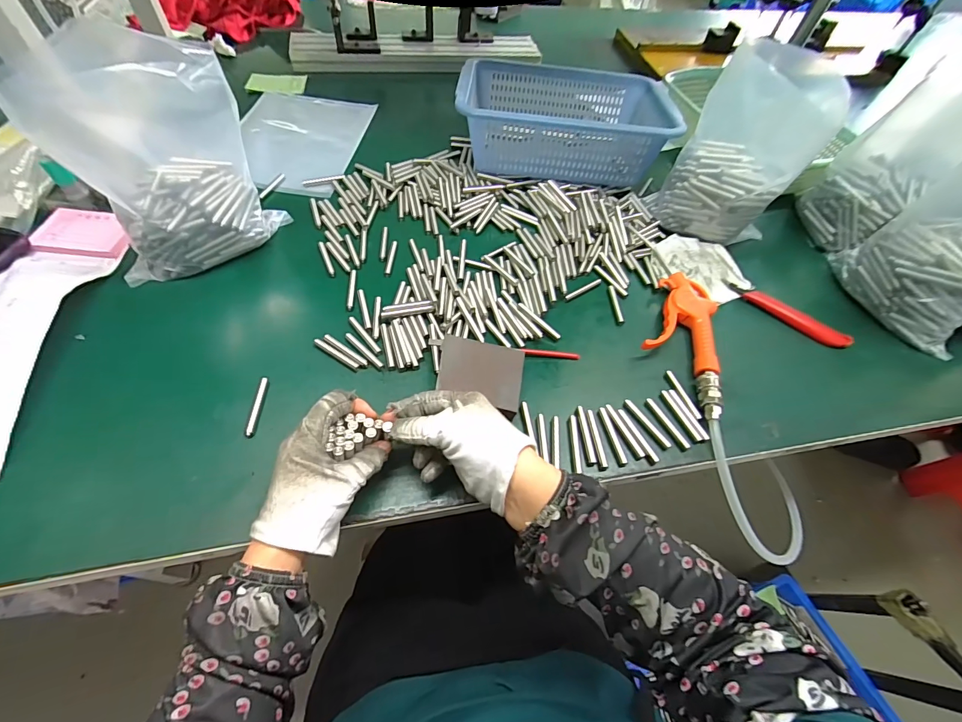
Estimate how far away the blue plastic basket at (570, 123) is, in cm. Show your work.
Opposite edges: (454, 104), (686, 130)
Physical size ~ 35.4 cm
Size in pixels = sqrt((686 - 454)**2 + (130 - 104)**2) = 233 px
Focal length ~ 410 px
Distance = focal length * physical size / size in pixels = 410 * 35.4 / 233 = 62.3 cm
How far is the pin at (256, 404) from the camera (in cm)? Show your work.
Opposite edges: (266, 377), (247, 437)
Physical size ~ 5.8 cm
Size in pixels = sqrt((266 - 247)**2 + (437 - 377)**2) = 63 px
Distance = focal length * physical size / size in pixels = 410 * 5.8 / 63 = 37.7 cm
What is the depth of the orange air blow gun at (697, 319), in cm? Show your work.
Opposite edges: (699, 284), (705, 419)
Physical size ~ 14.8 cm
Size in pixels = sqrt((705 - 699)**2 + (419 - 284)**2) = 135 px
Distance = focal length * physical size / size in pixels = 410 * 14.8 / 135 = 44.9 cm
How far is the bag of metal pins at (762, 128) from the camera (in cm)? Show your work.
Opposite edges: (811, 51), (701, 239)
Physical size ~ 26.7 cm
Size in pixels = sqrt((811 - 701)**2 + (239 - 51)**2) = 218 px
Distance = focal length * physical size / size in pixels = 410 * 26.7 / 218 = 50.2 cm
